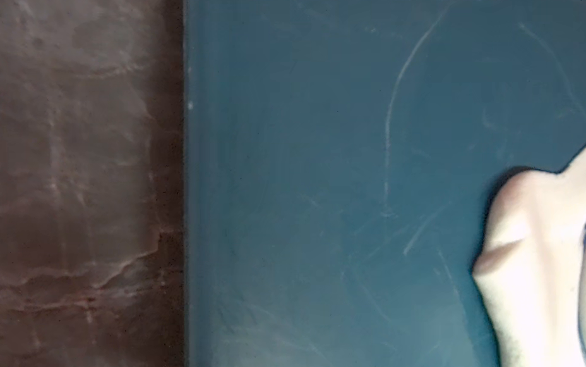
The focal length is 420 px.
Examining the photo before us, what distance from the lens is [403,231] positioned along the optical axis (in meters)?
0.122

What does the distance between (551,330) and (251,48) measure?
0.379ft

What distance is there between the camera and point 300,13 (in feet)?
0.363

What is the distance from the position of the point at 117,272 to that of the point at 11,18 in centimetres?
5.5

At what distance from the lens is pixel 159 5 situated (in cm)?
10.0

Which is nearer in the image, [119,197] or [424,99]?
[119,197]

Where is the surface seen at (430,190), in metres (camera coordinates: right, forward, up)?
(0.036, 0.126, -0.003)

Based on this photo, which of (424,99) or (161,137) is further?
(424,99)

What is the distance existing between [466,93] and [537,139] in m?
0.029

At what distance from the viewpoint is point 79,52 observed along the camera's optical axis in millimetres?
91

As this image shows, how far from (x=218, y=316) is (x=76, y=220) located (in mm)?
39

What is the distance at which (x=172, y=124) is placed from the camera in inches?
3.92

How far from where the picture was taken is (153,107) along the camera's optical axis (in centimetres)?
9.8

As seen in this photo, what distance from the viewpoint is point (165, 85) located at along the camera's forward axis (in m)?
0.099

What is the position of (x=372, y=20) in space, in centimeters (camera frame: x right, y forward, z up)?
(1.8, 11.9, 3.7)

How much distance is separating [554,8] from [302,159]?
8.9 centimetres

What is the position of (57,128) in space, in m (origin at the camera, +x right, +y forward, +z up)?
(-0.051, 0.087, 0.012)

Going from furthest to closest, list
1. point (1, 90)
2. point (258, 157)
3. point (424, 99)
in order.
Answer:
point (424, 99), point (258, 157), point (1, 90)

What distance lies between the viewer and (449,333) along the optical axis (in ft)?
0.424

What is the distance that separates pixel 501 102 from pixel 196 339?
10.4 centimetres

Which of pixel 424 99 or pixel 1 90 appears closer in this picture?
pixel 1 90

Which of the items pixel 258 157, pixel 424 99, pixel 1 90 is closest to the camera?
pixel 1 90

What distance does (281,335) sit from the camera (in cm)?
10.5
